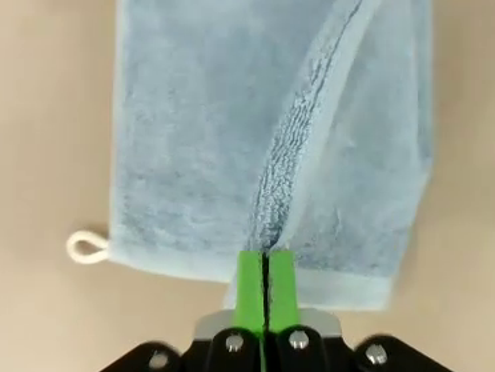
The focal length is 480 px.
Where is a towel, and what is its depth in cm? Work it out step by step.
Pixel: (273, 60)
Edge pixels: (117, 38), (430, 70)
Apparent size = √((430 - 117)² + (70 - 38)²) = 315 px
Actual size ≈ 18.2 cm
Distance from the camera = focal length × actual size / apparent size = 480 × 18.2 / 315 = 27.7 cm
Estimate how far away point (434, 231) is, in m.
0.270
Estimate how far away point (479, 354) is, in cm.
28.0
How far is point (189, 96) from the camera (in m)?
0.275
